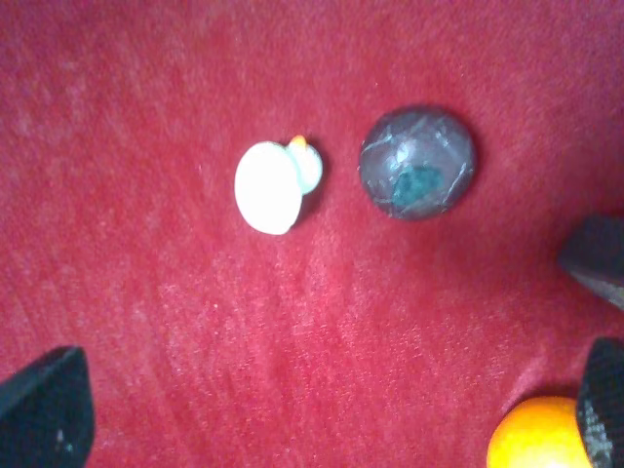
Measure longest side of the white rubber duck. 55 mm
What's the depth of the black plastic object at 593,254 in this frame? 308 mm
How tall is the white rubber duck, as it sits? 34 mm
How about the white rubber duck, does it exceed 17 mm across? yes
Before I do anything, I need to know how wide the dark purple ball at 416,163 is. 56 mm
